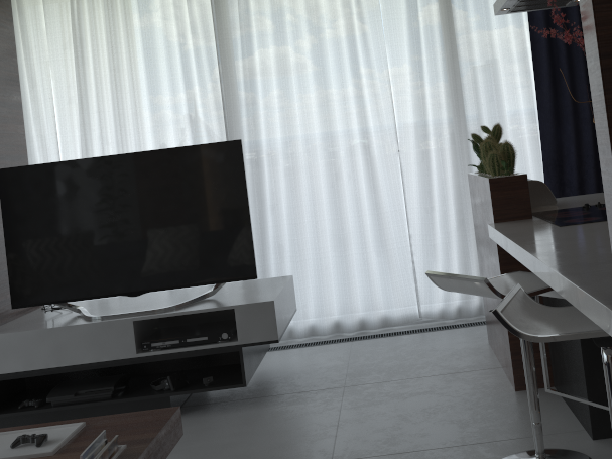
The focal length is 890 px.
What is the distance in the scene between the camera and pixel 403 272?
19.1ft

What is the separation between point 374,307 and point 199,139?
1573 millimetres

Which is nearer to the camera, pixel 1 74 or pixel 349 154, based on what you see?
pixel 1 74

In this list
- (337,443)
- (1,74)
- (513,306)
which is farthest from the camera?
(1,74)

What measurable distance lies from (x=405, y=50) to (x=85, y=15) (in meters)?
2.13

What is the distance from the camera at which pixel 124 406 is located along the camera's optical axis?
177 inches

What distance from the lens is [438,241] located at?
5799 millimetres

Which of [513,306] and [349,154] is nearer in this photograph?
[513,306]

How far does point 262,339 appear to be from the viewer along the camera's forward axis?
436cm

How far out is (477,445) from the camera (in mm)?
3441

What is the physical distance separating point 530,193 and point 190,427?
2005 millimetres

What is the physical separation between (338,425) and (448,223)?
2132 millimetres

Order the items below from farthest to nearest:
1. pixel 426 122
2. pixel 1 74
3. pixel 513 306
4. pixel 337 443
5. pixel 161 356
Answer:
pixel 426 122, pixel 1 74, pixel 161 356, pixel 337 443, pixel 513 306

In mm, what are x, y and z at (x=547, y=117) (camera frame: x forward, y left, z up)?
(5581, -1553, 710)

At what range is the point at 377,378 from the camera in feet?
15.2

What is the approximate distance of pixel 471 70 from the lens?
5.65 metres

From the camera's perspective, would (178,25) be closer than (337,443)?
No

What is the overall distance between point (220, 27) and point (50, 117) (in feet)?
4.10

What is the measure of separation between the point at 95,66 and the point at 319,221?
178cm

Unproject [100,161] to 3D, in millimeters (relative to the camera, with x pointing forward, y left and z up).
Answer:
(4569, 1026, 344)

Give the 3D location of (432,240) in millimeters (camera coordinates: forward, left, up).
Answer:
(5743, -812, -73)

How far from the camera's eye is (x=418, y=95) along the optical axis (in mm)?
5651

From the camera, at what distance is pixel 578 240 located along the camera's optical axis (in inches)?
118
